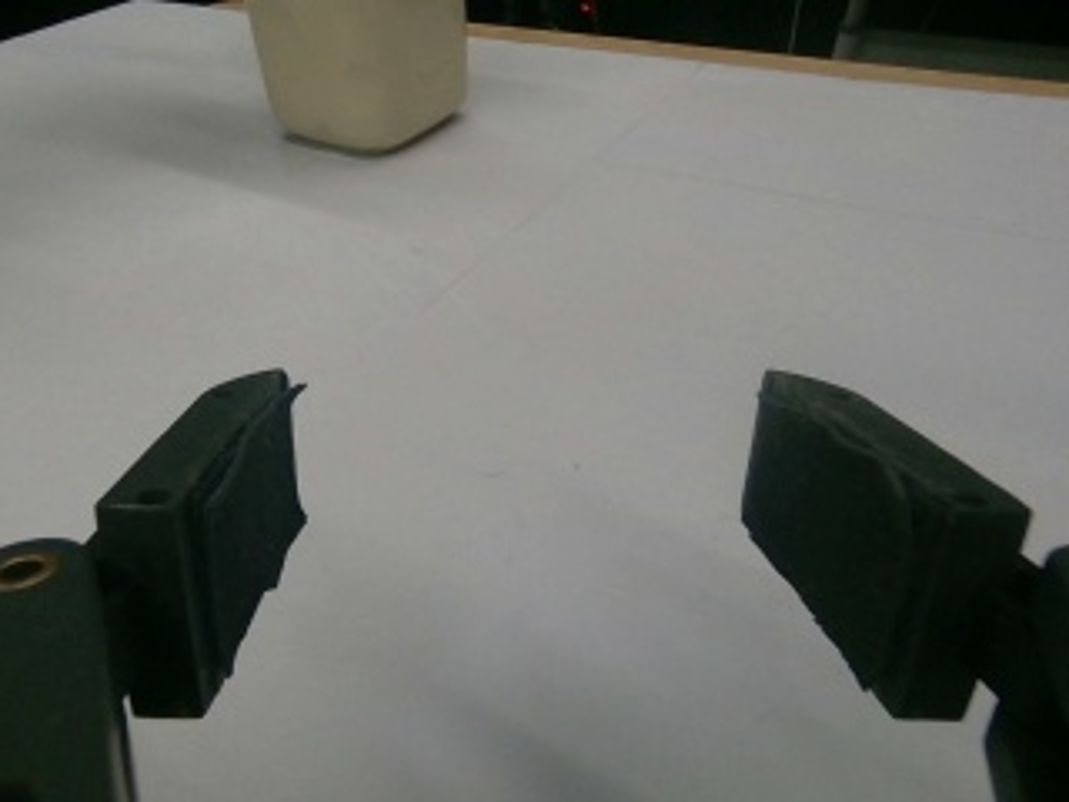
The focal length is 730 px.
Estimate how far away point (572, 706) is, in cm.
13.7
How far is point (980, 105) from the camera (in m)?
0.34
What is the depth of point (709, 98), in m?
0.37
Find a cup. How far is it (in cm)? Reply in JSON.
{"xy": [362, 65], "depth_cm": 30.4}
